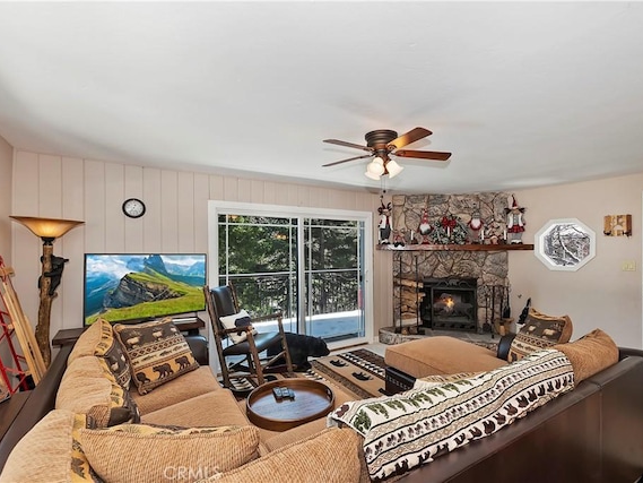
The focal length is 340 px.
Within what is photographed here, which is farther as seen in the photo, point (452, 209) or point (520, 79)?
point (452, 209)

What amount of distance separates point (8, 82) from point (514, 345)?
359 centimetres

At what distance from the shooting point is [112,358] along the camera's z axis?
6.82ft

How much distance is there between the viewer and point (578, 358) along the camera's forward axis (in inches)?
65.0

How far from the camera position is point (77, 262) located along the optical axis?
3388mm

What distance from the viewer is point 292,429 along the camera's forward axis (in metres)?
1.91

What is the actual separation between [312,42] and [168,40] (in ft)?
1.95

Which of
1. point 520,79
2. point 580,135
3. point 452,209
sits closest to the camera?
point 520,79

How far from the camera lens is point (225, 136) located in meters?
2.69

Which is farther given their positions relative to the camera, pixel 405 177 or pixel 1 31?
pixel 405 177

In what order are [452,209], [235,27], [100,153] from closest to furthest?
[235,27] → [100,153] → [452,209]

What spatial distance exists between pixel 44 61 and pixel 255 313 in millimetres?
3352

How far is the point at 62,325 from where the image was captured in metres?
3.34

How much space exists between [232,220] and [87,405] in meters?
3.13

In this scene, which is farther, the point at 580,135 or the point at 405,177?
the point at 405,177

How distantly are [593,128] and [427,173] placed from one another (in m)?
1.67

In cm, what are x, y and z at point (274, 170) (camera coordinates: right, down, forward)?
(-52, -78, 378)

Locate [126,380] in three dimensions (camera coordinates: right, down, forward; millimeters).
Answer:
(-1180, 841, 2114)

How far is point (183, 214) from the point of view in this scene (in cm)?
390

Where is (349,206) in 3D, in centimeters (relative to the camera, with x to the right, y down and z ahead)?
(43, -52, 509)

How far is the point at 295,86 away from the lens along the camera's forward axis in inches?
72.6

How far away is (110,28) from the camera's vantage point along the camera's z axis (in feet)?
4.50

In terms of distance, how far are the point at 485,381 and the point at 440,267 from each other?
4.23 m
